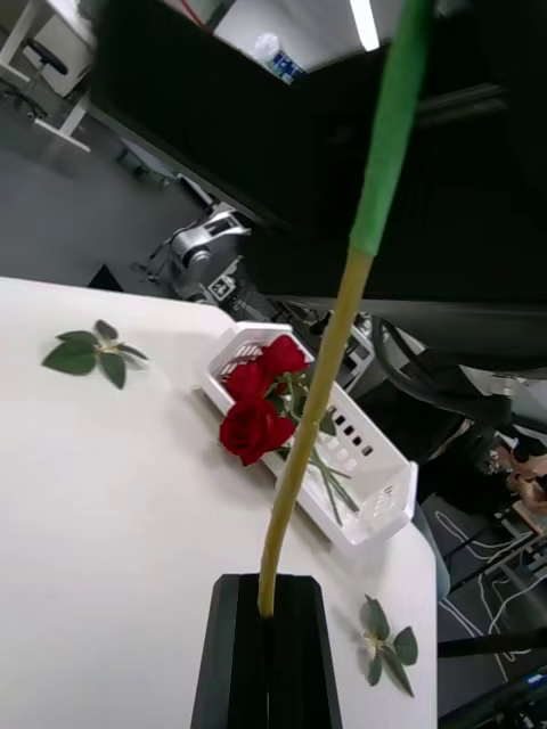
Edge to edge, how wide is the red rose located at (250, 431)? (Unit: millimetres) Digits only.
82

